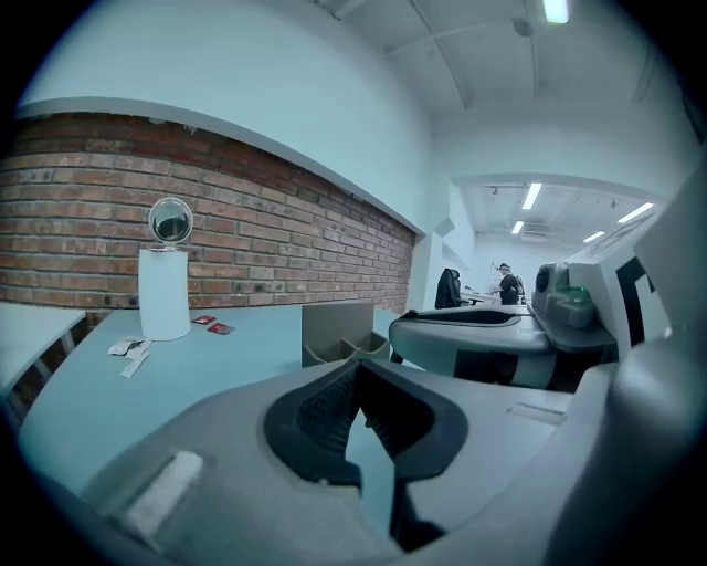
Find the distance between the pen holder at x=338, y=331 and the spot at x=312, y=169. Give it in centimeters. It's about 74.2 centimeters.
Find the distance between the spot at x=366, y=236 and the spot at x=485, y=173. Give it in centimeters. It's about 149.4 centimeters.
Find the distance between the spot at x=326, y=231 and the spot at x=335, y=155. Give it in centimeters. It's about 38.8 centimeters.
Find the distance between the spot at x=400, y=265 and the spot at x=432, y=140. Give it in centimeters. It's about 171.4 centimeters.
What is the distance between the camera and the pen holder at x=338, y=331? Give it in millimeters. That's 281 millimeters.
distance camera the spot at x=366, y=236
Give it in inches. It's about 44.5 inches away.
